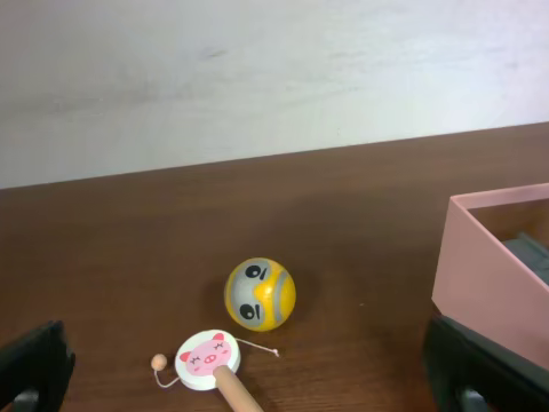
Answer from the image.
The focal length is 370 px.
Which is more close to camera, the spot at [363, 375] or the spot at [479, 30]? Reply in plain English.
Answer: The spot at [363, 375] sits closer.
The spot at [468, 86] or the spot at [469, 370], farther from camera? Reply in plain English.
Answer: the spot at [468, 86]
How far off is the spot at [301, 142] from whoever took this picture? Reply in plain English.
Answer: Looks like 25.0 inches.
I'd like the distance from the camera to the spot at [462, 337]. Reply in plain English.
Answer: About 3.2 inches from the camera.
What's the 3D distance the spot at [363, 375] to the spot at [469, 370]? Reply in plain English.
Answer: About 8.3 inches, straight-line.
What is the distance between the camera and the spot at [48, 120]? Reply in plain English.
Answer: Roughly 22.9 inches.
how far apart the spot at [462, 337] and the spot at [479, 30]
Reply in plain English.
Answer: It's about 24.5 inches.
